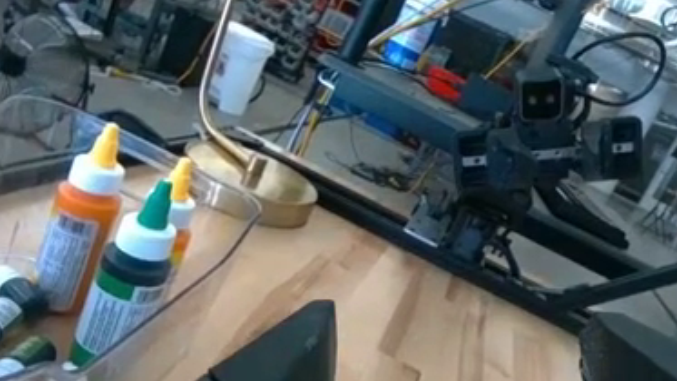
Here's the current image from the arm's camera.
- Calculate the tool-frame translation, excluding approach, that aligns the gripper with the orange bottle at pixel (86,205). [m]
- 0.199 m to the left, then 0.048 m down
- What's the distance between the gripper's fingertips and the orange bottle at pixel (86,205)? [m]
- 0.303 m
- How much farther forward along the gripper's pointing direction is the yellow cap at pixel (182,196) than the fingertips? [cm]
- 23.2 cm
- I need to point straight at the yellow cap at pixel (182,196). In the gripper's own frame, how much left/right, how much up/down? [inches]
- 5.7 in to the left, then 1.8 in down
